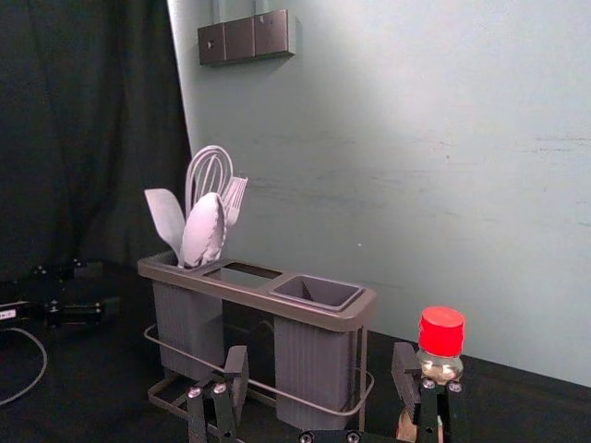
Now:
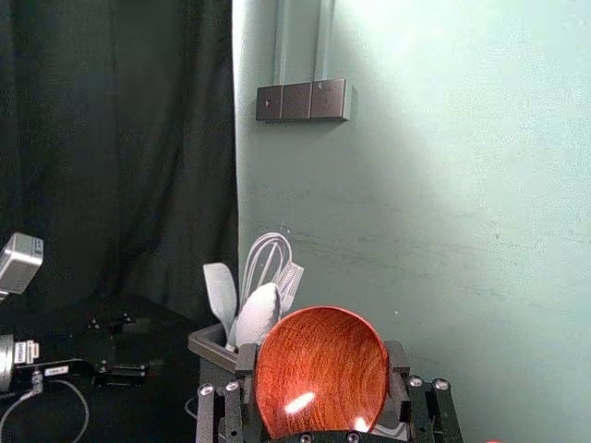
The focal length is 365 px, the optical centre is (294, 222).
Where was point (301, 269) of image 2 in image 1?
[244, 183]
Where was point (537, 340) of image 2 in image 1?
[490, 251]
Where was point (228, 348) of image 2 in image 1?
[179, 266]
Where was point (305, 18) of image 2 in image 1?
out of view
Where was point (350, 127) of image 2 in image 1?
[297, 62]
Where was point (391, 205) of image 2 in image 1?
[345, 138]
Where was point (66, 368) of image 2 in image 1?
[13, 312]
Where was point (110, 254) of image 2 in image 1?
[60, 217]
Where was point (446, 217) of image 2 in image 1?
[399, 144]
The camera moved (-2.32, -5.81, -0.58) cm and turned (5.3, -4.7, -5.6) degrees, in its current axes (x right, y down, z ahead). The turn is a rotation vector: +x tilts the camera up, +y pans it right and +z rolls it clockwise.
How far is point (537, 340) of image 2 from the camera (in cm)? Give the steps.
Match in image 1: (490, 251)
Lens distortion: small
Without the rotation = (490, 251) rotated by (-5.3, 4.7, 5.6) degrees = (528, 309)
Parallax in y = 309 - 340 = -31 px
Pixels from centre = 309 - 222 = 87 px
Depth = (focal length * move down - pixels from centre * move ahead) / parallax = (365 * (-5.81) - 87 * (-0.58)) / (-31) = (-2120.65 - (-50.46)) / (-31) = -2070.19 / (-31) = 66.8 cm
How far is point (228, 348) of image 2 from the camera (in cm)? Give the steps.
Match in image 1: (179, 266)
Lens distortion: small
Without the rotation = (179, 266) rotated by (-5.3, 4.7, 5.6) degrees = (204, 289)
Parallax in y = 289 - 348 = -59 px
Pixels from centre = 289 - 222 = 67 px
Depth = (focal length * move down - pixels from centre * move ahead) / parallax = (365 * (-5.81) - 67 * (-0.58)) / (-59) = (-2120.65 - (-38.86)) / (-59) = -2081.79 / (-59) = 35.3 cm
